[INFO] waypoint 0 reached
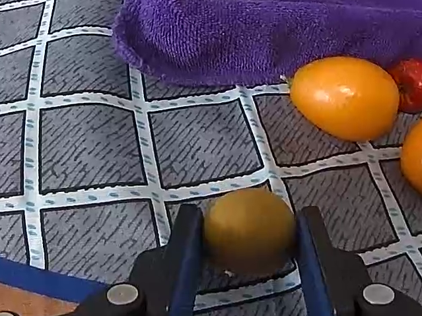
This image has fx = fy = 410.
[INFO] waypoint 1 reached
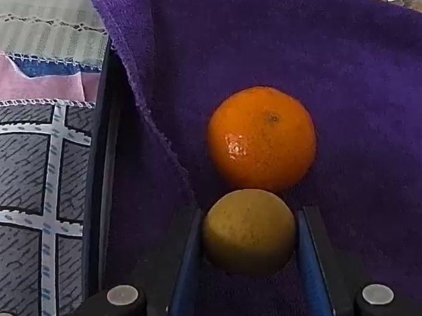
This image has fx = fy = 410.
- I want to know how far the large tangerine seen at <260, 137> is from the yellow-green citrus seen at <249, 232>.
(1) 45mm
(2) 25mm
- (1) 45mm
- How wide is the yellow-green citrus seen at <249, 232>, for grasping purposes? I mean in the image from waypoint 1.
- 25mm.
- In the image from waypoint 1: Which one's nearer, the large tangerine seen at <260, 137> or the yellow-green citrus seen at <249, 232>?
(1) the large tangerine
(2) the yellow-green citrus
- (2) the yellow-green citrus
